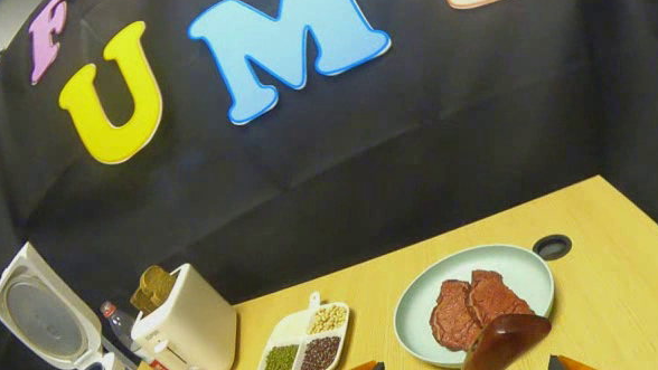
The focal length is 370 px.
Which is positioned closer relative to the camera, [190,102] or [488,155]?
[488,155]

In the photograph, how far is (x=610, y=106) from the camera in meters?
0.500

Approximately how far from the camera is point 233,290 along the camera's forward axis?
83.0cm

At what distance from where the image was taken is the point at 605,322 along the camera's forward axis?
24.3 centimetres

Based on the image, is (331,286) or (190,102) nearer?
(331,286)

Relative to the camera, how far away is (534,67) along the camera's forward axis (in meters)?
0.546

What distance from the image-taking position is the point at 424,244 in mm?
577

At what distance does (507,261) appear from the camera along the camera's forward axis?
0.399 m

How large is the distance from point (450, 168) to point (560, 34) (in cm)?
36.7

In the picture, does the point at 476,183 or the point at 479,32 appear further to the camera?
the point at 476,183

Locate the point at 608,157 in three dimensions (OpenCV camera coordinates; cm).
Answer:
(51.8, -7.5, 53.1)

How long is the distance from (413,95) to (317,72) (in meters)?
0.191

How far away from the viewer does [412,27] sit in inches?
23.56

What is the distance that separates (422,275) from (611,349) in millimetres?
277

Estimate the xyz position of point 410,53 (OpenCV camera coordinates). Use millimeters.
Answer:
(130, -277, 613)

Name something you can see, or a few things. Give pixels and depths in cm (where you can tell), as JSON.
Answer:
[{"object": "small bottle", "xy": [129, 343]}, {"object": "white toaster", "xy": [185, 332], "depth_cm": 51.1}]

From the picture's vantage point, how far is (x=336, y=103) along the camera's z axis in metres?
0.671

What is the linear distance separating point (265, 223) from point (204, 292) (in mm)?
213
